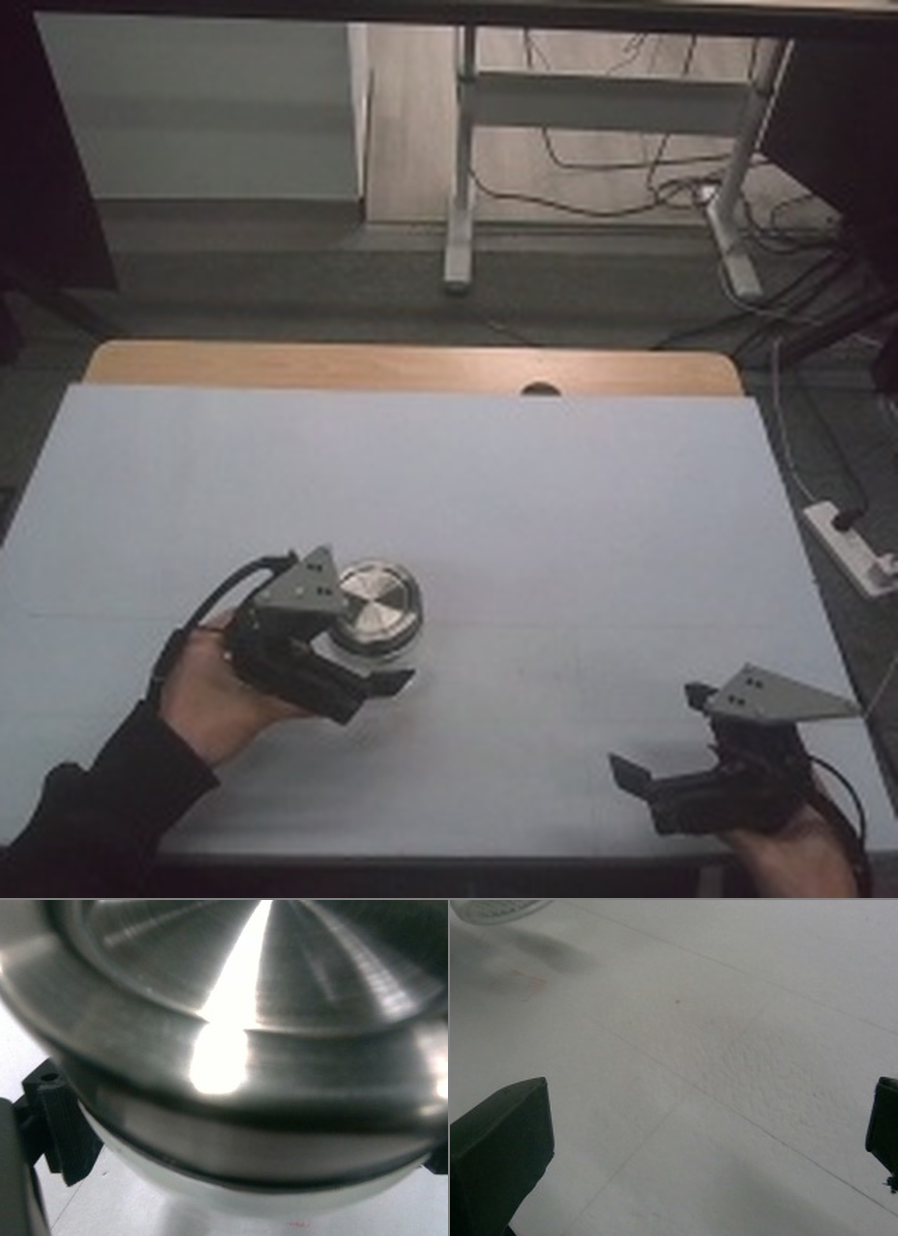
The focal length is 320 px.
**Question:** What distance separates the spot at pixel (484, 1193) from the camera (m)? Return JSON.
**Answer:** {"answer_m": 0.062}

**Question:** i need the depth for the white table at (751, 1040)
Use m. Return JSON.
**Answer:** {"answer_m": 0.191}

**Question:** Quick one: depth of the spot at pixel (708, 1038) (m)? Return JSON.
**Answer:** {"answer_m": 0.196}

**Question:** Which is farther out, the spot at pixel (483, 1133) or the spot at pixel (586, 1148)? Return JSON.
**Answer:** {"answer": "spot at pixel (586, 1148)"}

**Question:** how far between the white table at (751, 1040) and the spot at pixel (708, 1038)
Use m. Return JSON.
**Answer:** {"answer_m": 0.026}

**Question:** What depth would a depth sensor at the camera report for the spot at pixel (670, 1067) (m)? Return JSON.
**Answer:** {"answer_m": 0.189}

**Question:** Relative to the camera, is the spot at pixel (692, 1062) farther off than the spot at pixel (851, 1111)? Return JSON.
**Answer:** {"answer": true}

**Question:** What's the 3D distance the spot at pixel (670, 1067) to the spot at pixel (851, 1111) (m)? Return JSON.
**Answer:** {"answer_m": 0.098}

